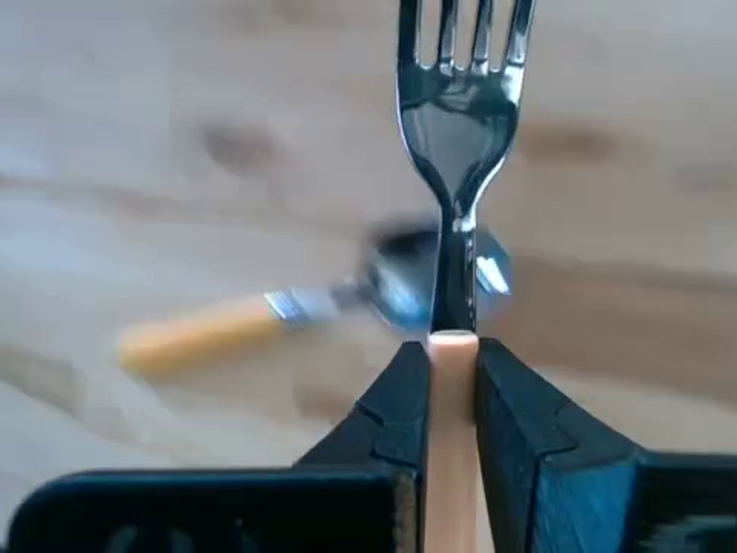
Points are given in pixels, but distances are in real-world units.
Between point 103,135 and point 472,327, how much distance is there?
21.5cm

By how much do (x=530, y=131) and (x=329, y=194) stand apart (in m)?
0.081

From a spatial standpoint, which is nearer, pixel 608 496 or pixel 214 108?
pixel 608 496

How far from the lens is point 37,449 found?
0.963 ft

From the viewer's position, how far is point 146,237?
0.240 m

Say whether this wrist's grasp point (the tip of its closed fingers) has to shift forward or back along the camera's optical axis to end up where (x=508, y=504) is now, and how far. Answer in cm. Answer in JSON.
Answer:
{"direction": "back", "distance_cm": 4.0}

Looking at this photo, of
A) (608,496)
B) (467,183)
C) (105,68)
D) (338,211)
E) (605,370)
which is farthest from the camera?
(105,68)

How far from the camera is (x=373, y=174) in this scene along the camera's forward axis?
19.5cm

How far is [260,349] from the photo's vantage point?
224 mm

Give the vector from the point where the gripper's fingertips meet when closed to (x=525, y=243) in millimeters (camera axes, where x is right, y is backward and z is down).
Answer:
(40, -71, -31)

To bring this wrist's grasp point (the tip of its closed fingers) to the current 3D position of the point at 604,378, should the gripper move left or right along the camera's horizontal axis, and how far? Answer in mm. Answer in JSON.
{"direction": "right", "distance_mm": 69}

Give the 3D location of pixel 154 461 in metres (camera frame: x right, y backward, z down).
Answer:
(-0.110, -0.263, 0.095)

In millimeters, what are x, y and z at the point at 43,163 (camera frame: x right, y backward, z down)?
(-160, -255, -56)

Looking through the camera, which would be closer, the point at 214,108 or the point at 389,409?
the point at 389,409

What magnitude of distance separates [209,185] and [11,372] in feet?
0.571

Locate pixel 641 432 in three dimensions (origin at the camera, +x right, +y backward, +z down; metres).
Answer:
(0.100, -0.175, 0.057)

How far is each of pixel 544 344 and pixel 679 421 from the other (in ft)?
0.176

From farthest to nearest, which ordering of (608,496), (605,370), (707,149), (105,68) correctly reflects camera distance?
(105,68) → (605,370) → (707,149) → (608,496)

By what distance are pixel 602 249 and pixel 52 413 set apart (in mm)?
292

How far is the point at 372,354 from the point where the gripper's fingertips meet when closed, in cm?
10.2

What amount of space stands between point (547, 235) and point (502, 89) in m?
0.086

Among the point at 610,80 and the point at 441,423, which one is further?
the point at 610,80

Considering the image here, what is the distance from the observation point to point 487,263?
6.57 inches

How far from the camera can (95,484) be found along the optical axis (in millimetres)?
35

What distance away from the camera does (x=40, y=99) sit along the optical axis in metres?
0.249

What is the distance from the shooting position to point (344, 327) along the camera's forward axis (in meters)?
0.211

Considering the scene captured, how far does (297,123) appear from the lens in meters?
0.203
